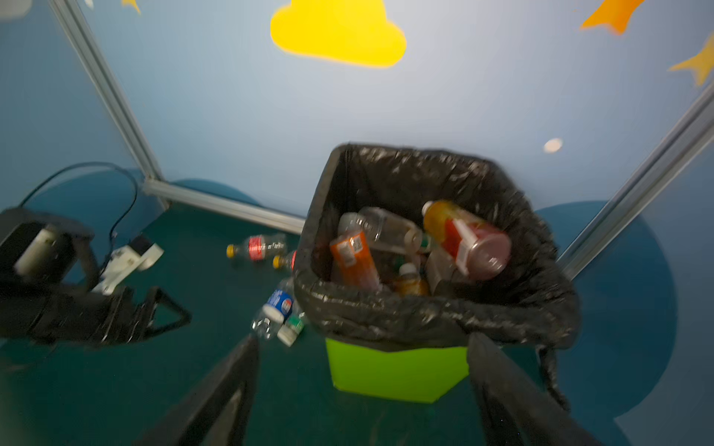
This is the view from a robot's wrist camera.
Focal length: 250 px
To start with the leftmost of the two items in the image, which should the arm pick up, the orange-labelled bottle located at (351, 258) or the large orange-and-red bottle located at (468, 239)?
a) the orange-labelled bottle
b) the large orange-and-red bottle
a) the orange-labelled bottle
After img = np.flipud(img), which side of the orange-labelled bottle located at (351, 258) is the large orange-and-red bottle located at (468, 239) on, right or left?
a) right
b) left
a) right
